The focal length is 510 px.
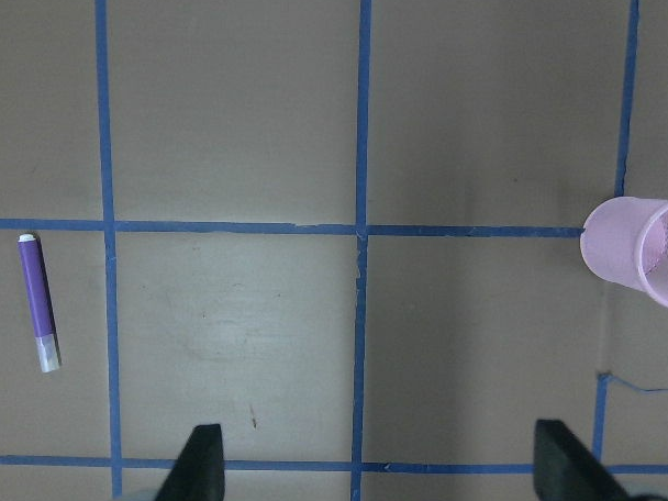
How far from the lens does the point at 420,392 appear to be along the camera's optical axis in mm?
503

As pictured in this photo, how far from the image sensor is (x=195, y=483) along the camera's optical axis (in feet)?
0.384

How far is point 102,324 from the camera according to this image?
49.7cm

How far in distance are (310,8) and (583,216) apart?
32.0 centimetres

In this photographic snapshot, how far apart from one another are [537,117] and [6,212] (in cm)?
50.9

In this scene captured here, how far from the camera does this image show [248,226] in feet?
1.591

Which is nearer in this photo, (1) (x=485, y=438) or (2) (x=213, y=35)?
(2) (x=213, y=35)

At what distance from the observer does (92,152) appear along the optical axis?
47.8 cm

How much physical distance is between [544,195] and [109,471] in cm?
50.8

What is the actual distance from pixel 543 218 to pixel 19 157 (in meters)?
0.498

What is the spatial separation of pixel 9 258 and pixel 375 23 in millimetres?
411

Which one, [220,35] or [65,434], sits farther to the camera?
[65,434]

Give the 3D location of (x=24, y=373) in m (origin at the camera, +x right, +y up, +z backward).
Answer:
(-0.306, -0.121, -0.503)

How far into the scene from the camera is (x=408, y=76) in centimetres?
46.8

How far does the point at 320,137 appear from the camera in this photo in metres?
0.475

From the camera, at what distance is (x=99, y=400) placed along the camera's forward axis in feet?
1.661

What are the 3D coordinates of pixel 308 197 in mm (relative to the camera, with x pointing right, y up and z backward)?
(-24, 50, -482)

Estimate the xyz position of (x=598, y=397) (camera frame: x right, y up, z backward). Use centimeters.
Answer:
(26.1, -14.5, -50.3)

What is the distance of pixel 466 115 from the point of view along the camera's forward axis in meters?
0.472

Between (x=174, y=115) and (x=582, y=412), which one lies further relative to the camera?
(x=582, y=412)

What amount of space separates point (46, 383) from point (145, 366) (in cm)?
10.1
